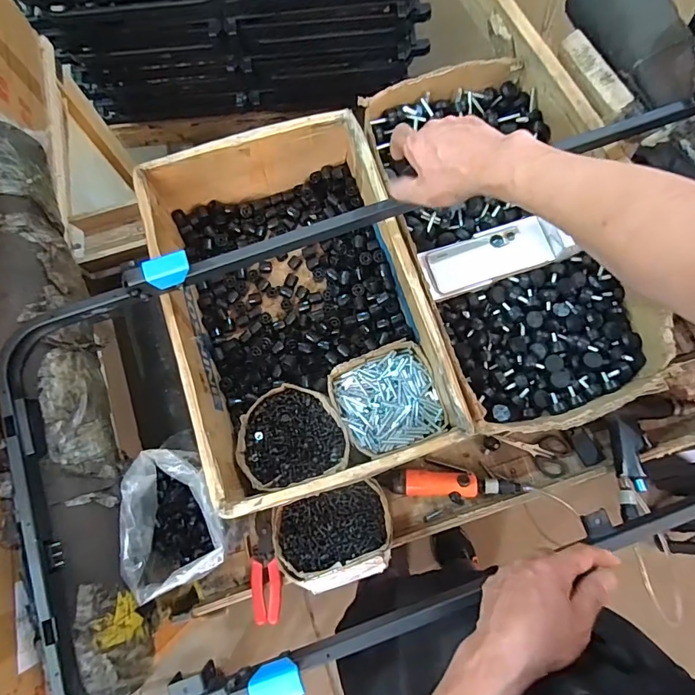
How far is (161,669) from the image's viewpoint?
1.23 m

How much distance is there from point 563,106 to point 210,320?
2.173ft

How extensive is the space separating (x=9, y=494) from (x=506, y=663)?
581mm

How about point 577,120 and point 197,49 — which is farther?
point 197,49

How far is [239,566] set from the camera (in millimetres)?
755

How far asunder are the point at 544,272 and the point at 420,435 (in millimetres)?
344

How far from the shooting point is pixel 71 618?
0.52 m

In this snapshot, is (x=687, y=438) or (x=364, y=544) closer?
(x=364, y=544)

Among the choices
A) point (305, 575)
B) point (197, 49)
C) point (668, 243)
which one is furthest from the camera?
point (197, 49)

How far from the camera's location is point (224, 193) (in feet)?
2.56

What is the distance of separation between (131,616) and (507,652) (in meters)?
0.46

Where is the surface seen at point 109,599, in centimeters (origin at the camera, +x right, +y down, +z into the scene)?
(-28.9, 30.6, 55.4)

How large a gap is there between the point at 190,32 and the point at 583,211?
1248 mm

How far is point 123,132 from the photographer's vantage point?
155.9cm

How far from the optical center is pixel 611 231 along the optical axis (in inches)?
14.40

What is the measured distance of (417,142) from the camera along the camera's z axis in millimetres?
486

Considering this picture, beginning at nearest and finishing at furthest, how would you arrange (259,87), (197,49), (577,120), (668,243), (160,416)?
(668,243) < (577,120) < (160,416) < (197,49) < (259,87)

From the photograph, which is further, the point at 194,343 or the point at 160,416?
the point at 160,416

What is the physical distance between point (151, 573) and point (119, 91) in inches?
56.15

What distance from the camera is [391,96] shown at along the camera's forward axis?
756 mm

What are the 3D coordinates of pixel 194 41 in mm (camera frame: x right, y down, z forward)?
(-409, -815, 1217)

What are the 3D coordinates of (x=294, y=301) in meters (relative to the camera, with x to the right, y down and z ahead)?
(-0.093, -0.081, 0.794)

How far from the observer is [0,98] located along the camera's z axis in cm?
75.7
